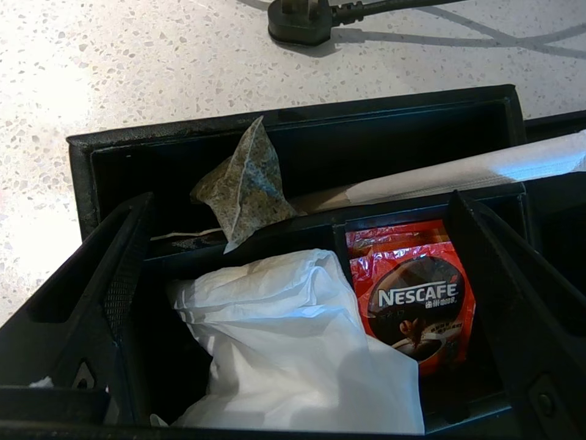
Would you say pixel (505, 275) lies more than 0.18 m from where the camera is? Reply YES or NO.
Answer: NO
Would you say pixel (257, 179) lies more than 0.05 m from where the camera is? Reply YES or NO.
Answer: YES
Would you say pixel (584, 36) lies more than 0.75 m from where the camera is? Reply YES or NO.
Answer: NO
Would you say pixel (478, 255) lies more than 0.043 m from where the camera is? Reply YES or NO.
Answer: YES
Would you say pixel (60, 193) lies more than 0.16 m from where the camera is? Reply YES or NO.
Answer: YES
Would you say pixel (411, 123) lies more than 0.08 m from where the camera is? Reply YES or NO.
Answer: YES
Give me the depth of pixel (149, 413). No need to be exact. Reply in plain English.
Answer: Close to 0.13 m.
